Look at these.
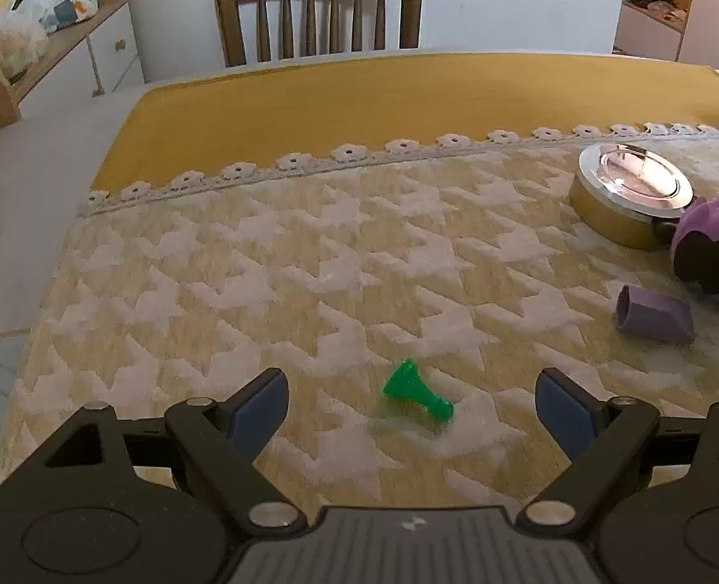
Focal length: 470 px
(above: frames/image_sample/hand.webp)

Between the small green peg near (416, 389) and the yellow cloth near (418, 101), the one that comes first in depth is the small green peg.
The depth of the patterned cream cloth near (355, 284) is 21.2 cm.
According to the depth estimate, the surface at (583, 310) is 19.4 cm from the camera.
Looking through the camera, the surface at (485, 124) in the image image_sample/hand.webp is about 31.0 cm away.
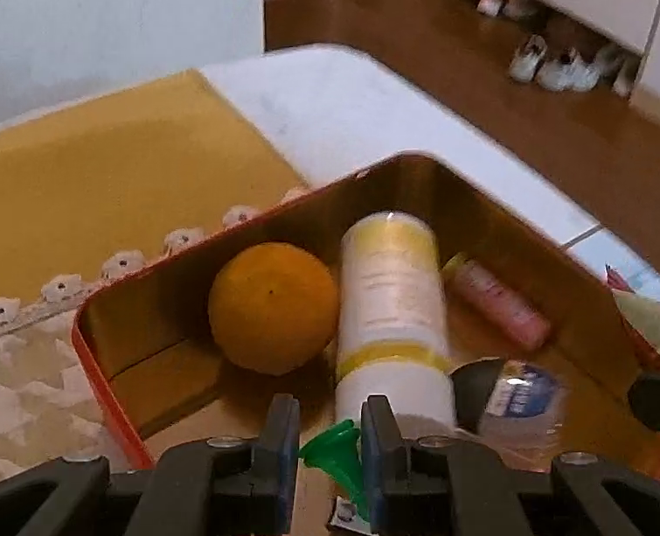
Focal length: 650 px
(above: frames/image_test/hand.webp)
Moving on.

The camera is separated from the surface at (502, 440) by 24.4 cm.
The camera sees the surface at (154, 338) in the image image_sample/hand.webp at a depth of 19.5 cm.
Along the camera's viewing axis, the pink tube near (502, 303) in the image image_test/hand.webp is 29.3 cm out.
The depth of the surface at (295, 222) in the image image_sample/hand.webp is 24.3 cm.
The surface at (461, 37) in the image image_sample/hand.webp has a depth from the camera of 104.0 cm.
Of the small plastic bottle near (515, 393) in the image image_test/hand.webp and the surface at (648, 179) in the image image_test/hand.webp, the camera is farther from the surface at (648, 179) in the image image_test/hand.webp.
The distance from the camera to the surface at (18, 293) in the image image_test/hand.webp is 31.4 cm.
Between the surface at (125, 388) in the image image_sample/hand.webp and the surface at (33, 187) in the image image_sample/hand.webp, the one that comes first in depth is the surface at (125, 388) in the image image_sample/hand.webp.
